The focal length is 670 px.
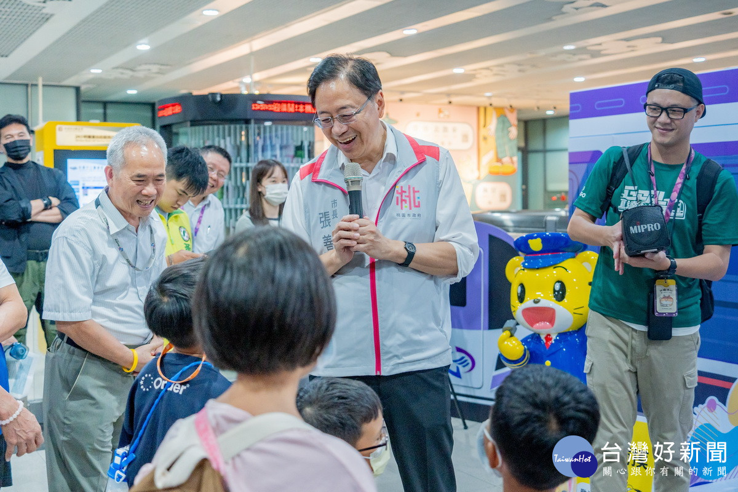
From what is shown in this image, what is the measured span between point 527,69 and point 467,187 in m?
5.39

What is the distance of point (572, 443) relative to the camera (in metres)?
1.22

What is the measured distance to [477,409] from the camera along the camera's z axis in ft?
14.8

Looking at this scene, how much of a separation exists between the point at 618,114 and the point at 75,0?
6294 mm

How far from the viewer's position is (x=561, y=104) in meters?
17.6

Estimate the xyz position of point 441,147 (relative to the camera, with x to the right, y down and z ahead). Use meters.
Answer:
(0.23, -0.31, 2.08)

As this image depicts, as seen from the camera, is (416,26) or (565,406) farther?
(416,26)

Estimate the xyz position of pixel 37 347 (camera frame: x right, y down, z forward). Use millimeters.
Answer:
(-3148, 966, 6312)

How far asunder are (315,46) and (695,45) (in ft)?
19.2

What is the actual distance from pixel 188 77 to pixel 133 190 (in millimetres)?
11363

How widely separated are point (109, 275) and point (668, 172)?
2.00 metres

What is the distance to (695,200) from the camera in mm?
2412

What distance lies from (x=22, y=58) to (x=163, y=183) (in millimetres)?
9723

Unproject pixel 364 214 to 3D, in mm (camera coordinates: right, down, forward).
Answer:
(-13, -93, 1944)

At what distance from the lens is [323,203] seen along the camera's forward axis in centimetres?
200

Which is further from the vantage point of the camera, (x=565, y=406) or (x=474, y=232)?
(x=474, y=232)

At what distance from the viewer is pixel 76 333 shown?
203cm

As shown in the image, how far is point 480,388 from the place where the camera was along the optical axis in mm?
4453

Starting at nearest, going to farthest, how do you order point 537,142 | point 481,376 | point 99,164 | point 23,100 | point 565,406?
point 565,406 < point 481,376 < point 99,164 < point 23,100 < point 537,142

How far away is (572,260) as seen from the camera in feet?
10.6

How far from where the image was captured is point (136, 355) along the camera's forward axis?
2.09 metres

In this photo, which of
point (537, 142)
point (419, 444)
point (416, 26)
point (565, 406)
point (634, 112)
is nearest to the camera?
point (565, 406)

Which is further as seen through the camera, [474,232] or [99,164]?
[99,164]
